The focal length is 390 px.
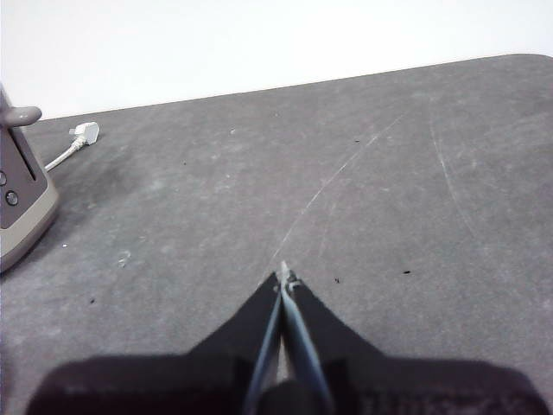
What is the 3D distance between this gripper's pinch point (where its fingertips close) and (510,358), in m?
0.185

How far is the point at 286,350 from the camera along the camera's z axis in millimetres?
116

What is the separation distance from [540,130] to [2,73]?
2.949 ft

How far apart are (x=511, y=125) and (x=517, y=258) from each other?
0.254m

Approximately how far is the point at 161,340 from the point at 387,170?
0.952 ft

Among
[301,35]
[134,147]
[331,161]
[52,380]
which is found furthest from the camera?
[301,35]

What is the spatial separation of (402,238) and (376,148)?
0.179 m

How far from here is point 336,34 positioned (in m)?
0.714

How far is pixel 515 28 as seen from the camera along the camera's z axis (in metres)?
0.706

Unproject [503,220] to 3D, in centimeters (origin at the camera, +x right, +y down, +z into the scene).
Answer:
(18.9, 1.2, 33.7)

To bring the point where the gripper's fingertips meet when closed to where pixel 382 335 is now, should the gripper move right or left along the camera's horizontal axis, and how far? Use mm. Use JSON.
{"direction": "right", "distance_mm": 64}

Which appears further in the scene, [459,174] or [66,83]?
[66,83]

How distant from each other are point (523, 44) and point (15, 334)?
0.871 m

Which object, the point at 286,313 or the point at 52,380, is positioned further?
the point at 286,313

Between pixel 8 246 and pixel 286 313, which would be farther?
pixel 8 246

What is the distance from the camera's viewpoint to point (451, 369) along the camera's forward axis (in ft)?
0.184

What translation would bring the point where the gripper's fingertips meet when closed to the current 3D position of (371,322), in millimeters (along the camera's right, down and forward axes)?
(60, 50, 144)

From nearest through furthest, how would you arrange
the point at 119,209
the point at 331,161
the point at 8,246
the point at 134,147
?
the point at 8,246 → the point at 119,209 → the point at 331,161 → the point at 134,147

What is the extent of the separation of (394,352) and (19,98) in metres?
0.840

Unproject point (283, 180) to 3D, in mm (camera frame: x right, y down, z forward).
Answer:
(0, -30, 449)

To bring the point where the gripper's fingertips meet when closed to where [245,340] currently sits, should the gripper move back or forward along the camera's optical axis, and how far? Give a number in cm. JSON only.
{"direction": "back", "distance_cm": 3.9}

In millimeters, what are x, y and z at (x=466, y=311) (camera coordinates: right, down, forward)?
(124, 71, 266)

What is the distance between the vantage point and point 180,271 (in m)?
0.337

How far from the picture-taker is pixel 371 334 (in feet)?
0.854

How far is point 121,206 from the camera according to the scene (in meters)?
0.445

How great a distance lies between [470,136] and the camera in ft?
1.565

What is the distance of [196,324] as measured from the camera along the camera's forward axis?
28.5 cm
